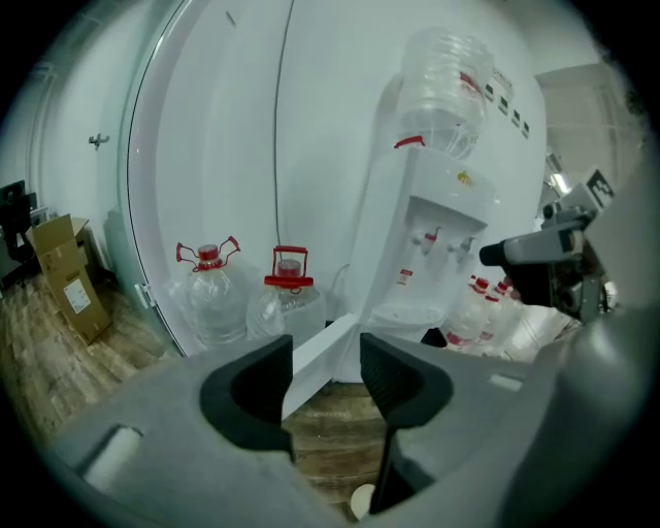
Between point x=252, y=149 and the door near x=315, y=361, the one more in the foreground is the door near x=315, y=361.
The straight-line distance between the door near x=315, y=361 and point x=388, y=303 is 24.2 cm.
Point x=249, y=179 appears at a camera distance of 46.2 cm.
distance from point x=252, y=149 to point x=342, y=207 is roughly 37.0 cm
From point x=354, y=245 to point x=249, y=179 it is 44.7 cm.
